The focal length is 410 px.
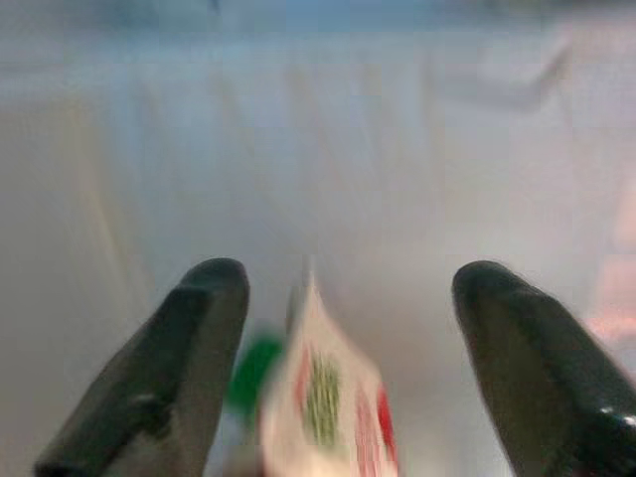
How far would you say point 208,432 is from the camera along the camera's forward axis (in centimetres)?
7.3

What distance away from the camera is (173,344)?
64 millimetres

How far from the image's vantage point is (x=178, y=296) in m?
0.075

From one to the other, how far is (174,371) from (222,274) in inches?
1.15

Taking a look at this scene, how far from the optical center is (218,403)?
77 mm

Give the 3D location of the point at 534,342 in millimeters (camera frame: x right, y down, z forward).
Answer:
(35, 17, 66)

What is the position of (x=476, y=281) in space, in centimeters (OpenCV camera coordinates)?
(3.6, 0.9, 9.2)

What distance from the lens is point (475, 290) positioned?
91 mm

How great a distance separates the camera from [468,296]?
0.094 metres

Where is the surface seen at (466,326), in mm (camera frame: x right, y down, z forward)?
(35, 21, 96)

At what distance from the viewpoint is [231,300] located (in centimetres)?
8.5

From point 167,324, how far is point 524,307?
0.207 feet

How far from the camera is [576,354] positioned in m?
0.063

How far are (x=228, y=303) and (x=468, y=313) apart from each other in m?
0.055

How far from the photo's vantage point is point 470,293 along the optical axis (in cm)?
9.3
